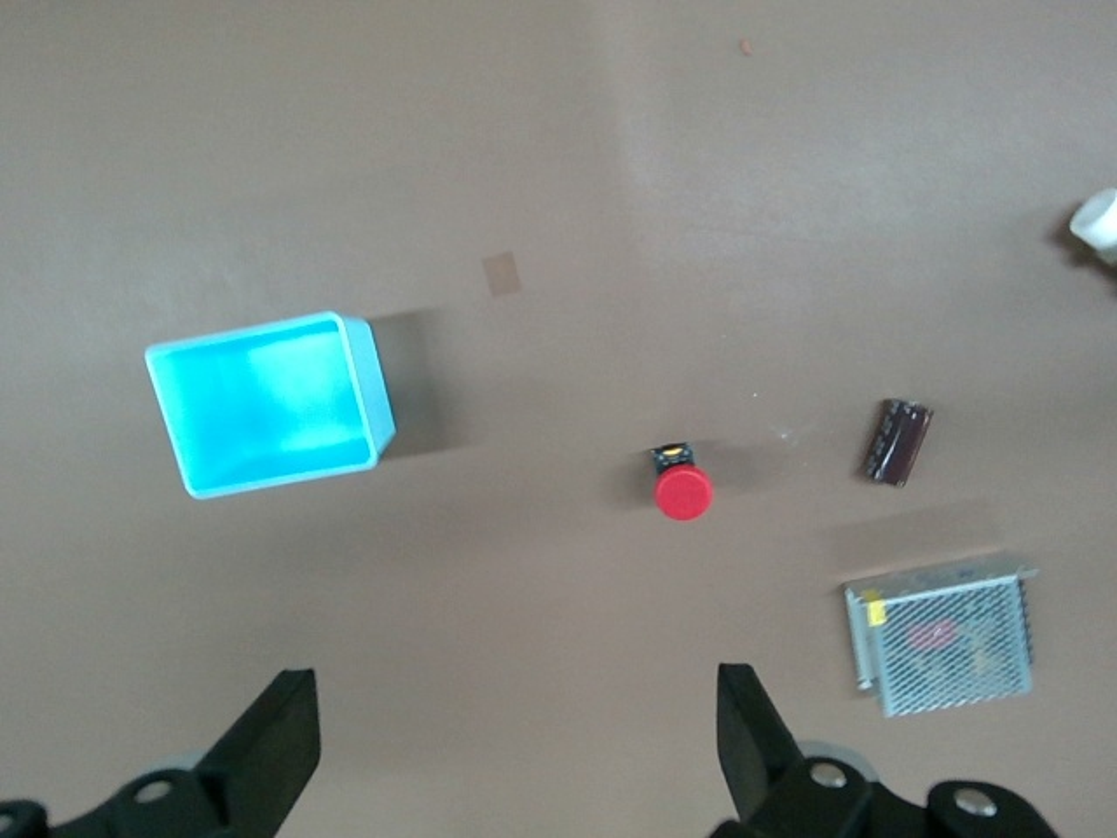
(1) Would the red button at pixel (685, 489) go between two walls 1.8 centimeters apart?
Solution: No.
